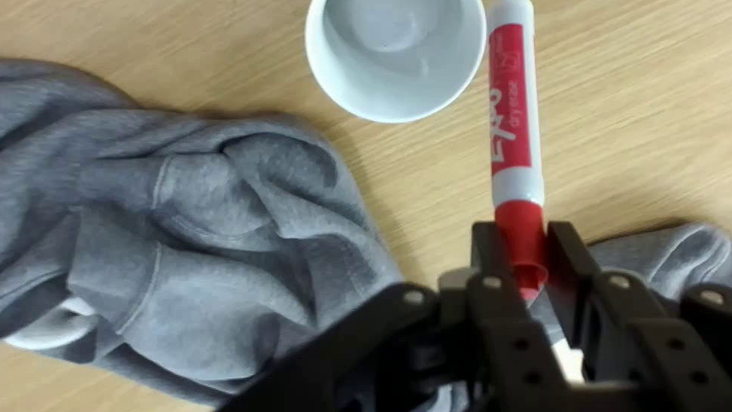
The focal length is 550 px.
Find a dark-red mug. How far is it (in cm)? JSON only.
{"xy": [402, 75], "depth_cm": 34.3}
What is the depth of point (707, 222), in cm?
51.2
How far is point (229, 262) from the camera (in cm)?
37.6
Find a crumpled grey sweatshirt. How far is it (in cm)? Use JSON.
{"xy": [220, 265], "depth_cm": 36.9}
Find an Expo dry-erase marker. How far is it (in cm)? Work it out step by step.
Location: (515, 152)
Endpoints: (491, 149), (539, 146)
Size in pixels = √((539 − 491)² + (149 − 146)²) = 48 px
True size ≈ 1.5 cm
Distance from the camera = focal length × true size ÷ size in pixels = 550 × 1.5 ÷ 48 = 17.2 cm
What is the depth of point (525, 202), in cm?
16.4
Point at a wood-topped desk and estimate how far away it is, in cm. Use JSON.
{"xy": [725, 75], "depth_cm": 41.9}
